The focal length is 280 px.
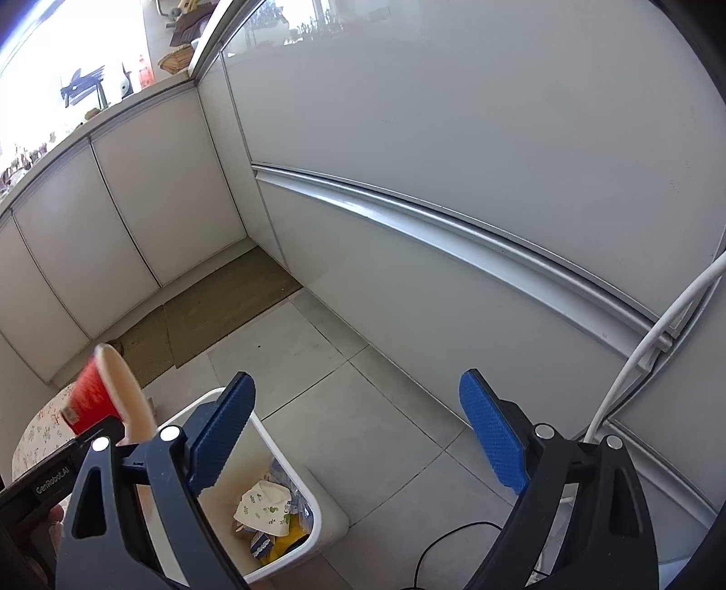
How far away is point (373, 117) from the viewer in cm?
21.6

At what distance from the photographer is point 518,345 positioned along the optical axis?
0.726ft

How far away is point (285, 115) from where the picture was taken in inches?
12.91

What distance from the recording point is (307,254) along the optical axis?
21.98 inches

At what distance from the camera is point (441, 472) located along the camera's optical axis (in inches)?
16.27

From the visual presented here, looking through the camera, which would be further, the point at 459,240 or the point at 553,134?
the point at 459,240

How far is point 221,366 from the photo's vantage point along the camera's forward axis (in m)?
0.670

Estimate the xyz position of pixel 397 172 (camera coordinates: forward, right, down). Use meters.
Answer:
(0.237, 0.037, -0.117)

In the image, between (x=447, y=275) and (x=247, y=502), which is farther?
(x=247, y=502)

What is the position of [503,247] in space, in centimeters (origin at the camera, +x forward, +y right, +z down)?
(18.5, 10.8, -3.9)

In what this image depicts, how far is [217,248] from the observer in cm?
96.0

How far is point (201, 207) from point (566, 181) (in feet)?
3.347

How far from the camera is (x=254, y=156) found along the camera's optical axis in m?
0.514

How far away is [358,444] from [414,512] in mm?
172

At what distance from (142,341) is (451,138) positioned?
1.085 m

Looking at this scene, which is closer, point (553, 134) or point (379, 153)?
point (553, 134)

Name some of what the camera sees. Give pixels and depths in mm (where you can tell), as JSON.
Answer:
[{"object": "bin", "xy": [317, 522], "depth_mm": 184}, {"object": "black cable", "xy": [447, 533]}, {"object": "white cable", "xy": [629, 371]}]

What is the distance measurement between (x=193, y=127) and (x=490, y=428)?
103.3 cm
